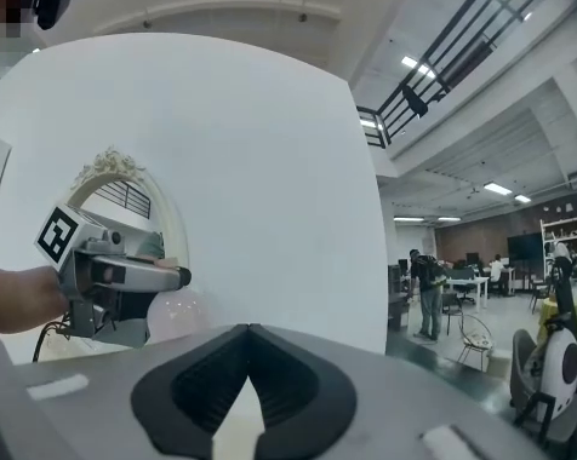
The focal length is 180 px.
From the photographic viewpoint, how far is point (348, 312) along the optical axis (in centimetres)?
54.2

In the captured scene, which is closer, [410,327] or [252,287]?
[252,287]

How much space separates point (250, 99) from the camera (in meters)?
0.57

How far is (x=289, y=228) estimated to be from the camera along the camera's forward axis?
1.741ft

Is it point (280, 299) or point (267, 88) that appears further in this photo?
point (267, 88)

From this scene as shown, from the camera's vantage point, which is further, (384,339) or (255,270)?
(384,339)

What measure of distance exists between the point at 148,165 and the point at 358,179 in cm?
68.6

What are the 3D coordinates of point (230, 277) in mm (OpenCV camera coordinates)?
(-151, 129, 464)

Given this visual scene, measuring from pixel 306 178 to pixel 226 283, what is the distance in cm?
39.5

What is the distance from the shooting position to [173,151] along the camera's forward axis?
466mm

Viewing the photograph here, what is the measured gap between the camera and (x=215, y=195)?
48.5 cm

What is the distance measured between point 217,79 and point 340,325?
3.160 feet

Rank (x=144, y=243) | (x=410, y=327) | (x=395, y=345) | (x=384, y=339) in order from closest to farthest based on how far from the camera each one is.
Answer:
(x=144, y=243) → (x=384, y=339) → (x=395, y=345) → (x=410, y=327)

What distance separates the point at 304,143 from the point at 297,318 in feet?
1.81

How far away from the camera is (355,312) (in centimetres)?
54.9

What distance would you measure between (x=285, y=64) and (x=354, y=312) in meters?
1.00

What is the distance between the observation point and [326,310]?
1.720 feet

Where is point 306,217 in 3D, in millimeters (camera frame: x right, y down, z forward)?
(52, -38, 550)

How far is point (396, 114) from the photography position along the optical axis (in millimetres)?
2748

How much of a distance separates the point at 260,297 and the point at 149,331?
0.33m

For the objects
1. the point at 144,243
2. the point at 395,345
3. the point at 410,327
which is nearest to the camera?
the point at 144,243

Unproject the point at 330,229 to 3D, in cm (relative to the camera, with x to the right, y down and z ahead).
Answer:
(12.8, -0.2, 56.6)

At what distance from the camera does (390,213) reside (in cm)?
458.4
